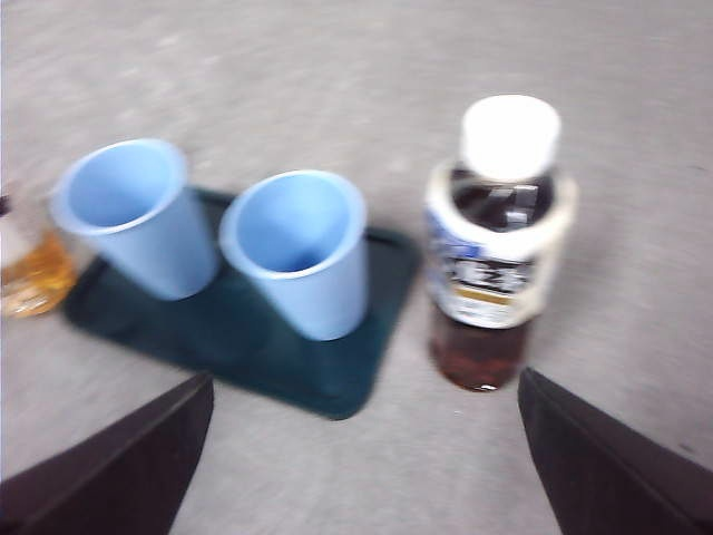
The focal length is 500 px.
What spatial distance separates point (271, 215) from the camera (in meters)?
0.343

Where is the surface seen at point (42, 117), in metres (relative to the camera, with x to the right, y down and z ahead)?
(-0.369, -0.170, 0.577)

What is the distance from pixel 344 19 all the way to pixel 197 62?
186mm

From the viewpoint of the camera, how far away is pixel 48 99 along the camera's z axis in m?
0.596

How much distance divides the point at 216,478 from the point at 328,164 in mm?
291

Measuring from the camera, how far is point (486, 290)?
234 millimetres

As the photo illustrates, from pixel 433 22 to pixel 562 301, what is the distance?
390 millimetres

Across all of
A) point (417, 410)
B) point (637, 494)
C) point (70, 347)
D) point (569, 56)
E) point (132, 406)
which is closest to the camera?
point (637, 494)

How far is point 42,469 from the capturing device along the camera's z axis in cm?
7.9

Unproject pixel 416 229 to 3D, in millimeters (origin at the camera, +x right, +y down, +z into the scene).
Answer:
(44, -32, 430)

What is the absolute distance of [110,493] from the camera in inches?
3.21

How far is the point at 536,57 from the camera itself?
540 millimetres

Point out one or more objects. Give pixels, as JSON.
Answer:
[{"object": "cups", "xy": [135, 217]}]

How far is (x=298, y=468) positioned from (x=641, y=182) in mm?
361

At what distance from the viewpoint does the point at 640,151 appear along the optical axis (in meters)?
0.450

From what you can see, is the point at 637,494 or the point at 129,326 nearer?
the point at 637,494

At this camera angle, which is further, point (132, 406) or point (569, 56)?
point (569, 56)

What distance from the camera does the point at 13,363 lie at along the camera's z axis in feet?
1.312
